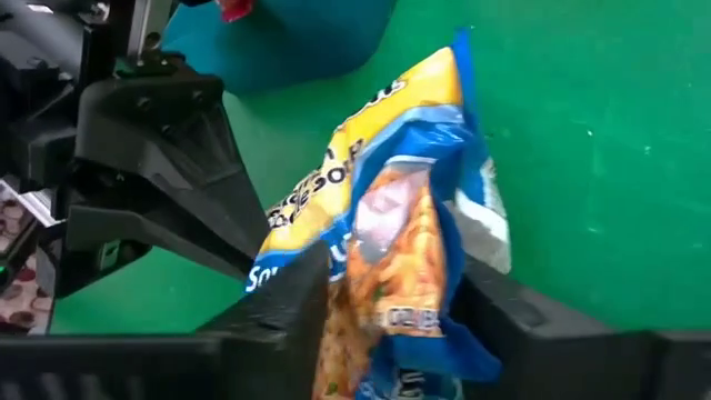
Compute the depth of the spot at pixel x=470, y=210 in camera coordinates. 8.8 cm
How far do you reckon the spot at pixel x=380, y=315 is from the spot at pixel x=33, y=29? 16.7 cm
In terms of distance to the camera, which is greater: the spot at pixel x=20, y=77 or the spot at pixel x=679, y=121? the spot at pixel x=20, y=77
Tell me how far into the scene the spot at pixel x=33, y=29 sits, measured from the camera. 13.8 cm
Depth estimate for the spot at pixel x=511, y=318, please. 6.5 cm
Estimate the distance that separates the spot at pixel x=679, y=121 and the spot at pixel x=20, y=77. 21.4 cm
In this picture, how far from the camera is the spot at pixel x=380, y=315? 7.9 cm
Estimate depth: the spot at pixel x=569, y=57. 13.6 cm
